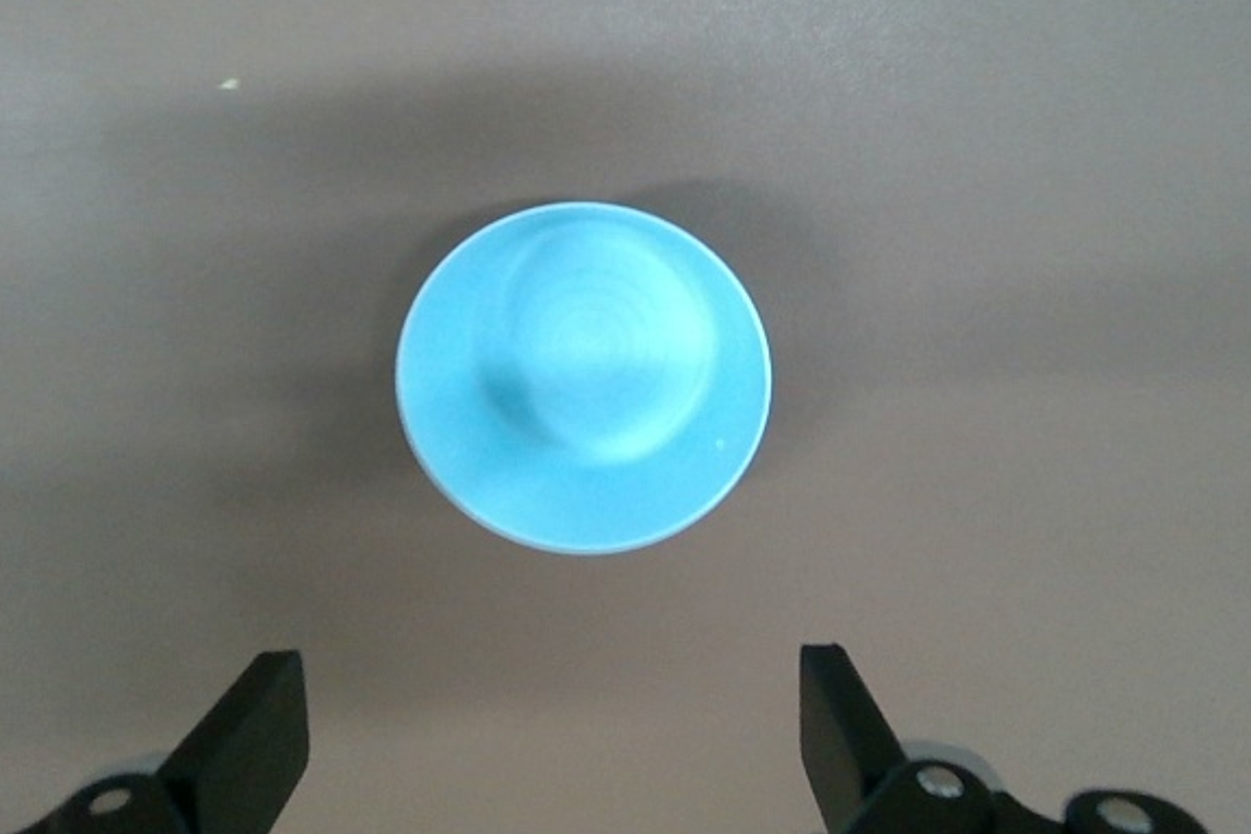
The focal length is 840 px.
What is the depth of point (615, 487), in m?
0.312
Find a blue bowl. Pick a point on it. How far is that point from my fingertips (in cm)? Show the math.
Where the fingertips would meet: pixel (553, 663), depth: about 16.4 cm
Blue bowl: pixel (587, 370), depth: about 31.5 cm
Ahead = object depth - fingertip depth = 31.5 - 16.4 = 15.1 cm
Right of the fingertips: about 0.3 cm
Down from the fingertips: about -5.5 cm
Total distance = sqrt(ahead^2 + right^2 + down^2) = sqrt(15.1^2 + 0.3^2 + (-5.5)^2) = 16.1 cm
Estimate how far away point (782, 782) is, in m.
0.378
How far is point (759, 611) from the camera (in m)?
0.349
